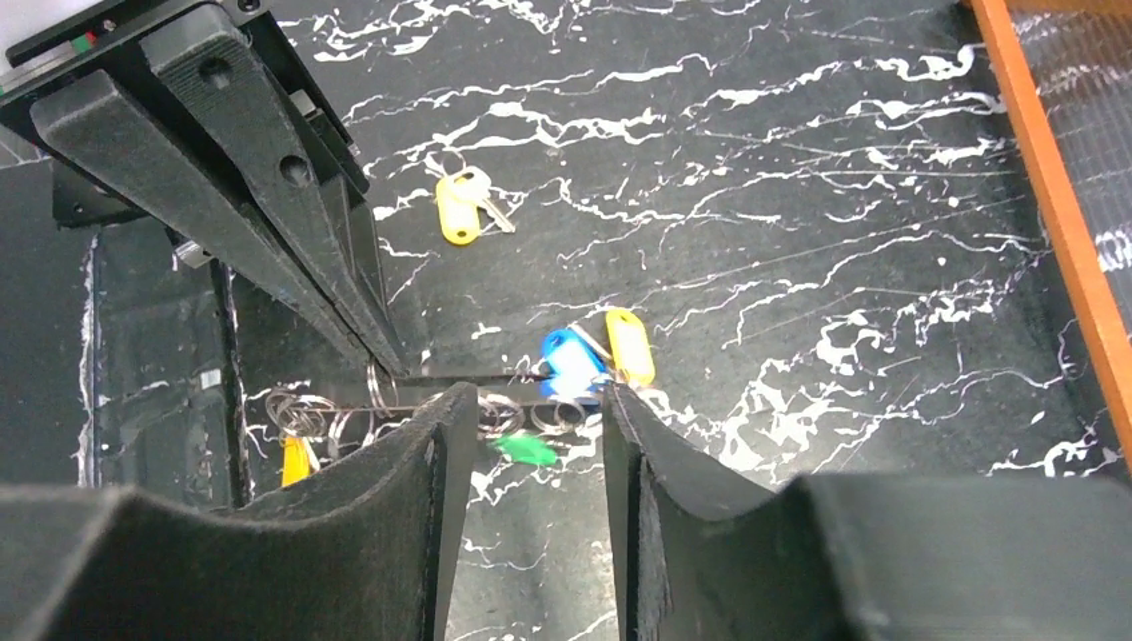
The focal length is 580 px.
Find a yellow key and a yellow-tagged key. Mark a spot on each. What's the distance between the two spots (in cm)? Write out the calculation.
Yellow key: at (458, 210), depth ≈ 34.7 cm
Yellow-tagged key: at (622, 323), depth ≈ 32.3 cm
Difference across the image ≈ 11.8 cm
Depth difference = 34.7 − 32.3 = 2.4 cm
Distance = √(difference across the image² + depth difference²) = √(11.8² + 2.4²) = 12.0 cm
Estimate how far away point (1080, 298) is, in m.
0.32
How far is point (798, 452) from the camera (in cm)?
30.4
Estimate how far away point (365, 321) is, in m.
0.20
